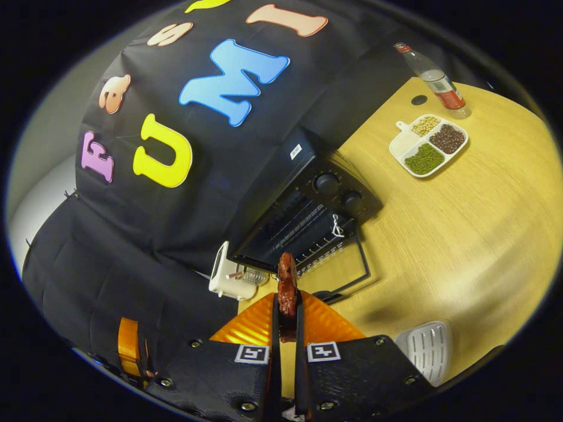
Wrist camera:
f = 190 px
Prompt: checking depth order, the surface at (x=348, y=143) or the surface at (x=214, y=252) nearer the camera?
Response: The surface at (x=348, y=143).

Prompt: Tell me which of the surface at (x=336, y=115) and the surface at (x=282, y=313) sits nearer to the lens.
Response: The surface at (x=282, y=313).

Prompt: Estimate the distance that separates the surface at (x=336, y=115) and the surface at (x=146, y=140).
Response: 0.742 m.

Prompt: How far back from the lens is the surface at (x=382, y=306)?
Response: 0.225 m.

